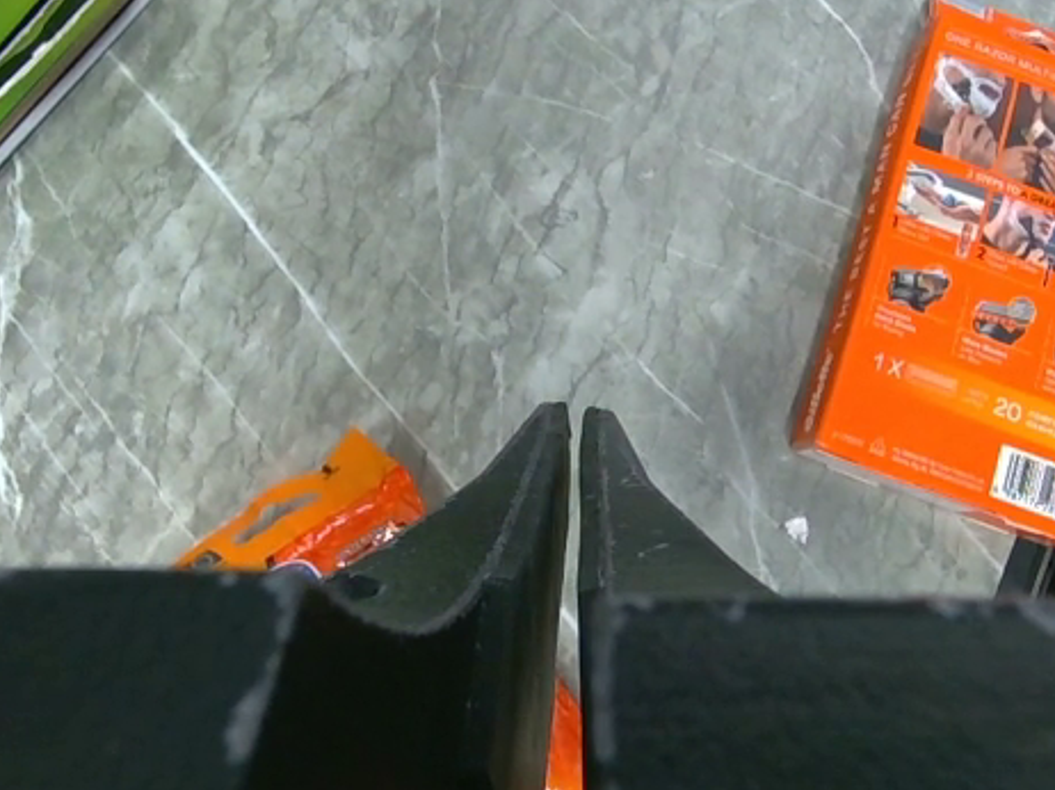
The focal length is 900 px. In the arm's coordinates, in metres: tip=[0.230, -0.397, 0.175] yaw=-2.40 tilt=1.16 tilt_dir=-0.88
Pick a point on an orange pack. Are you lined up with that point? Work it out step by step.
Orange pack: pixel (971, 361)
Going straight down, the gripper lands at: (544, 502)
Error right in the image ≈ 0.142 m
Error up in the image ≈ 0.047 m
Image right, in the arm's axes = (cos(yaw), sin(yaw)) = (cos(-2.40), sin(-2.40)) = (-0.737, -0.675)
Image up, in the arm's axes = (-sin(yaw), cos(yaw)) = (0.675, -0.737)
Move = error right × image right + error up × image up = 0.142 × (-0.737, -0.675) + 0.047 × (0.675, -0.737) = (-0.073, -0.130) m
Goal = tip + move = (0.230, -0.397) + (-0.073, -0.130) = (0.157, -0.527) m
Distance to move = √((-0.073)² + (-0.130)²) = 0.149 m
Lined up (within 0.02 m)? 0.149 ≥ 0.02, so no
